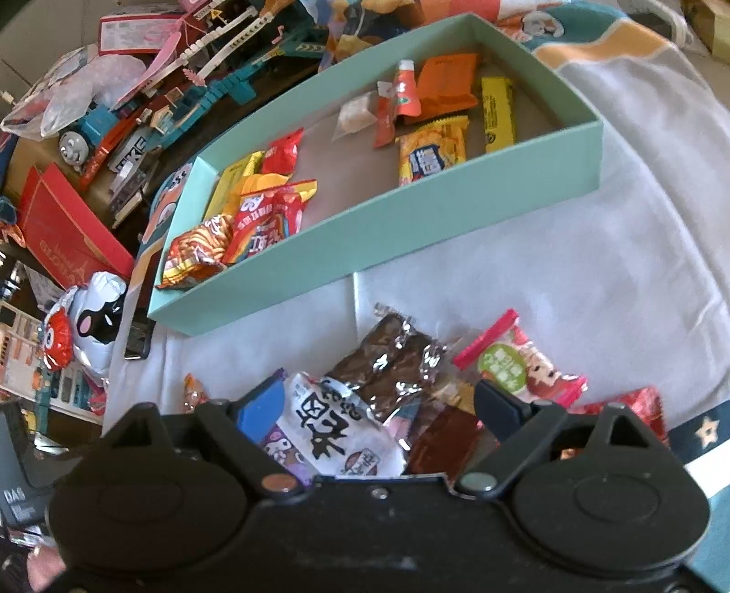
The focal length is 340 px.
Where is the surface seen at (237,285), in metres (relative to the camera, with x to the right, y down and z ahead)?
(-0.106, -0.012, 0.241)

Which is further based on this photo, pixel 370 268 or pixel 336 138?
pixel 336 138

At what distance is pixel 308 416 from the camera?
17.9 centimetres

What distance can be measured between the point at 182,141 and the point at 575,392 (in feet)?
2.58

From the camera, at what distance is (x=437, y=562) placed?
0.124ft

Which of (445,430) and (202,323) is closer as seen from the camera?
(445,430)

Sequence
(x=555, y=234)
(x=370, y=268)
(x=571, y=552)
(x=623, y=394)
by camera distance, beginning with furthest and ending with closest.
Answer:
(x=370, y=268) > (x=555, y=234) > (x=623, y=394) > (x=571, y=552)

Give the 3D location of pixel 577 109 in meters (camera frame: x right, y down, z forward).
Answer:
(0.126, -0.121, 0.161)

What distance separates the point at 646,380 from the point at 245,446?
0.18 metres

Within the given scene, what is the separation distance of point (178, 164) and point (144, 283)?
0.30 metres

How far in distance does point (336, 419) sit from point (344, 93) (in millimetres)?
341

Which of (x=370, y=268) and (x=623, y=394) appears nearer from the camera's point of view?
(x=623, y=394)

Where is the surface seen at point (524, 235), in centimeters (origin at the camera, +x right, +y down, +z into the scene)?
(9.3, -4.2, 19.9)

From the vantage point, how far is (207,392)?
0.27 metres

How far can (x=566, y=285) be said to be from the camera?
17.5 cm

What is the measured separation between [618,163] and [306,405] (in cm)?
26.3

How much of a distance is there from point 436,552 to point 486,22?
1.212 ft

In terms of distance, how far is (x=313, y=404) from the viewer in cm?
18.1

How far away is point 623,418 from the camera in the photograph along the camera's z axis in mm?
68

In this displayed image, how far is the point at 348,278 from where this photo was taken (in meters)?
0.25

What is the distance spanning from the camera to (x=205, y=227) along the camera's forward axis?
0.924 feet

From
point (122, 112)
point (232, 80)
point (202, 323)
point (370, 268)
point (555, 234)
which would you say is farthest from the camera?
point (122, 112)

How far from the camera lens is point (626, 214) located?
169mm
